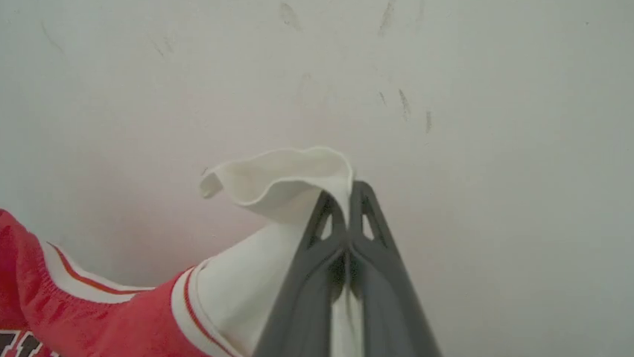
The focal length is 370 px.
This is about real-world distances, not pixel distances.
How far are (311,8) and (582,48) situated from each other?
16.4cm

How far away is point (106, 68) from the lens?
290 mm

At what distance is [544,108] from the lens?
0.713 ft

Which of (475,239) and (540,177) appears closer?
(540,177)

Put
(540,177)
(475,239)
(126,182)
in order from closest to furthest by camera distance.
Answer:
1. (540,177)
2. (475,239)
3. (126,182)

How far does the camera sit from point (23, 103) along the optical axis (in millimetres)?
334

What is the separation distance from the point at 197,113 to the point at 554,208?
0.900 feet

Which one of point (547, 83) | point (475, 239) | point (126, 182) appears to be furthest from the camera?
point (126, 182)

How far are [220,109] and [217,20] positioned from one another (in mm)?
65

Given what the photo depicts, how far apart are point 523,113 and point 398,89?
0.081m

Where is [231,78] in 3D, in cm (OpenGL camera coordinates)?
(-6.2, 7.2, -26.6)

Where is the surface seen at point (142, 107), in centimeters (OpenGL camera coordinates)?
(-13.9, 5.7, -30.1)

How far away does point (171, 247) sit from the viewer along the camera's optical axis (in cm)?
38.4

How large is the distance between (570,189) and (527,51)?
0.105 metres

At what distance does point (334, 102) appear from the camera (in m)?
0.254

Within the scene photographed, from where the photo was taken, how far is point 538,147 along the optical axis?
23.2cm

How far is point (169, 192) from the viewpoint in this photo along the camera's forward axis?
1.129 feet

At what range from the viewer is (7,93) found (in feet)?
1.092

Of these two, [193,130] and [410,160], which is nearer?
[410,160]

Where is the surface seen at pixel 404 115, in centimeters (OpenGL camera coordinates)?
(5.9, 4.3, -24.5)

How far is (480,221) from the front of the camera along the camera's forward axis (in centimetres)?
27.4

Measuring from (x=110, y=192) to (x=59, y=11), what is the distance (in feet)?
0.541

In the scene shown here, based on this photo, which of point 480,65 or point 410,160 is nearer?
point 480,65
